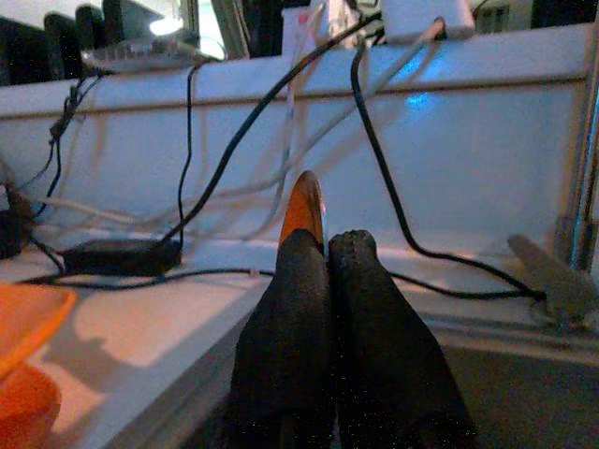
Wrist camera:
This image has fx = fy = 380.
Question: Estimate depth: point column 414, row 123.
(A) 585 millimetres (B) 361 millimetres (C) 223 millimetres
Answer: B

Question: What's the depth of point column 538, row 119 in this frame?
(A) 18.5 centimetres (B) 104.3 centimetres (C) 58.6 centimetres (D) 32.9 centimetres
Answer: D

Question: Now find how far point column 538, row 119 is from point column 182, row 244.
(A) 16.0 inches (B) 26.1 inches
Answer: A

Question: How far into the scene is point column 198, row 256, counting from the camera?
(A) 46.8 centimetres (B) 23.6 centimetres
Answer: A

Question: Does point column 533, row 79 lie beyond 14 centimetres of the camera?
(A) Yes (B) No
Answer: A

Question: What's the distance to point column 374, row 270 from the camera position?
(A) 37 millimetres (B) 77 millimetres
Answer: B

